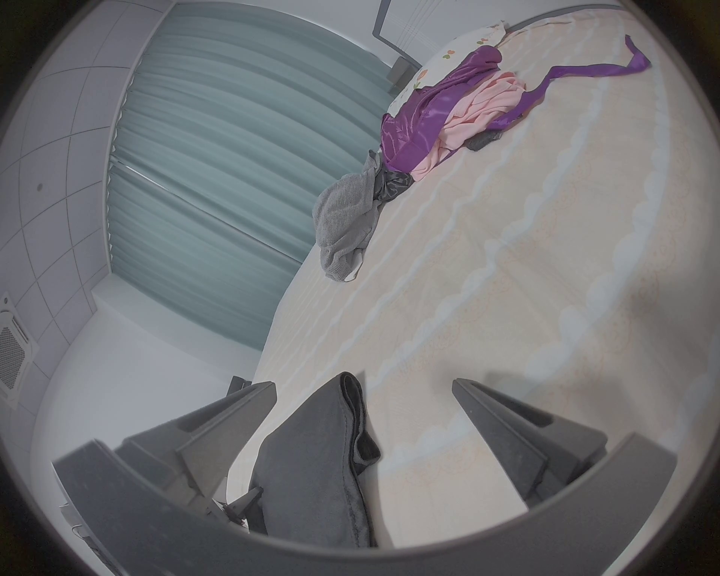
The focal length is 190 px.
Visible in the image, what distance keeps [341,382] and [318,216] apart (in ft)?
1.17

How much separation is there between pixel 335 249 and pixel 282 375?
1.203 ft

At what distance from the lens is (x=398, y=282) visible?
0.22 meters

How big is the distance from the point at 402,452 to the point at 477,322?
0.11 m

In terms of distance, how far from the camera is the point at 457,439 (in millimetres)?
91

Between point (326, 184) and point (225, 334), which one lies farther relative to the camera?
point (225, 334)

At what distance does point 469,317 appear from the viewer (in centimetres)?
12.6

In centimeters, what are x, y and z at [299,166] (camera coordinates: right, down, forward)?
(-43.7, -88.9, 124.1)

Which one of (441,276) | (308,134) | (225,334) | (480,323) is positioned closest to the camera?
(480,323)

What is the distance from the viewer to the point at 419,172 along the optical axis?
29.5 cm

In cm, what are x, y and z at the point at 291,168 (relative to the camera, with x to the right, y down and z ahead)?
(-50.0, -88.0, 124.2)

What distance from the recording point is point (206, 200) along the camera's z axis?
128.2 cm

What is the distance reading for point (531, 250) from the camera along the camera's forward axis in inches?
4.01

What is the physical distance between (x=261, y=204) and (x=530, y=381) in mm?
1719

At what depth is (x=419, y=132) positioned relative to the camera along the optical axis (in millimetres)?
242

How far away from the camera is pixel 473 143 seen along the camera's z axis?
0.19m

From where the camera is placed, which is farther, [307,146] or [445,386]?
[307,146]

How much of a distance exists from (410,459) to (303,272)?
106.9 cm

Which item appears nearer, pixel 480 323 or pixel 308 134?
pixel 480 323

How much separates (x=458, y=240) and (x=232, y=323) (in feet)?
8.50

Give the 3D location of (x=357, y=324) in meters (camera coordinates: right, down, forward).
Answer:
(-0.003, 0.049, 0.261)

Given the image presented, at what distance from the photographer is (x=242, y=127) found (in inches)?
39.71

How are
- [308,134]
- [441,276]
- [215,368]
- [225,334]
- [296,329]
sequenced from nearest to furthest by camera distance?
[441,276], [296,329], [308,134], [215,368], [225,334]
